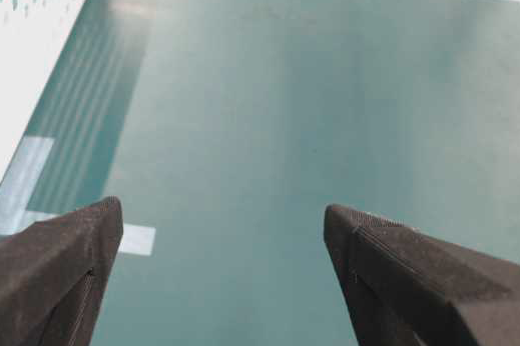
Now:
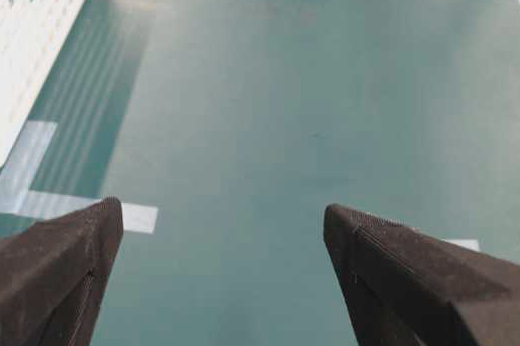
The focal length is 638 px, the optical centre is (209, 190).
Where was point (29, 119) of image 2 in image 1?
[26, 135]
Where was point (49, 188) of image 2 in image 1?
[46, 207]
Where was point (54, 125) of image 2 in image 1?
[51, 141]
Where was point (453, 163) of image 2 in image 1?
[453, 178]
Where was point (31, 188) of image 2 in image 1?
[28, 208]
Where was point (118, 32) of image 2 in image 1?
[115, 40]
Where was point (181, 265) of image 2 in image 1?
[179, 288]
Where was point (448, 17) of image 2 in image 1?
[450, 22]
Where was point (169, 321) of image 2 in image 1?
out of view
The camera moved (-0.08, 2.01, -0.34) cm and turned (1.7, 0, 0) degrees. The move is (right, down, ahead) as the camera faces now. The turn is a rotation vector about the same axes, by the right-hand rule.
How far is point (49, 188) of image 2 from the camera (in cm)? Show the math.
In image 1: (46, 207)
Lens distortion: small
Without the rotation = (46, 207) rotated by (-1.7, 0, 0) degrees = (46, 226)
Disparity in y = 226 − 188 = 38 px
Pixels from centre = 226 − 190 = 36 px
Depth = (focal length × move down − pixels from centre × move ahead) ÷ disparity = (638 × 2.01 − 36 × (-0.34)) ÷ 38 = (1282.38 − (-12.24)) ÷ 38 = 1294.62 ÷ 38 = 34.1 cm
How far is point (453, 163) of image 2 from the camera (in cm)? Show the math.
In image 1: (453, 178)
Lens distortion: small
Without the rotation = (453, 178) rotated by (-1.7, 0, 0) degrees = (453, 197)
Disparity in y = 197 − 163 = 34 px
Pixels from centre = 197 − 190 = 7 px
Depth = (focal length × move down − pixels from centre × move ahead) ÷ disparity = (638 × 2.01 − 7 × (-0.34)) ÷ 34 = (1282.38 − (-2.38)) ÷ 34 = 1284.76 ÷ 34 = 37.8 cm
